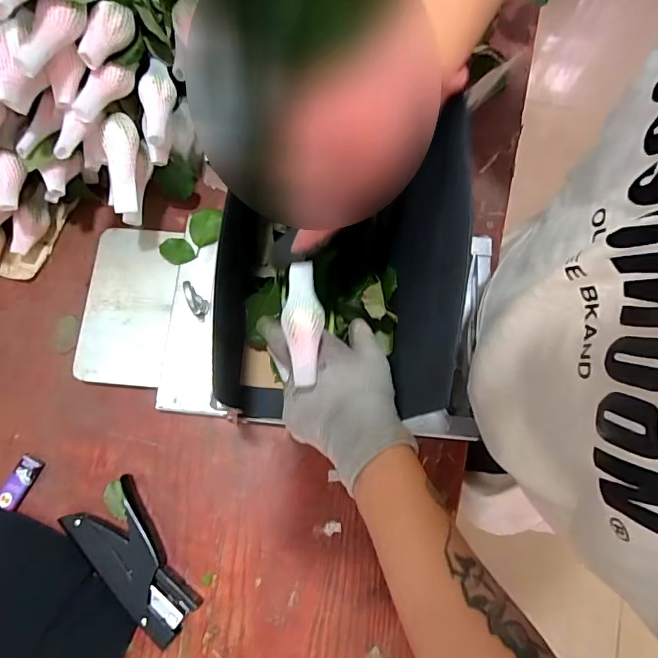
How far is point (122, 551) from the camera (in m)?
0.429
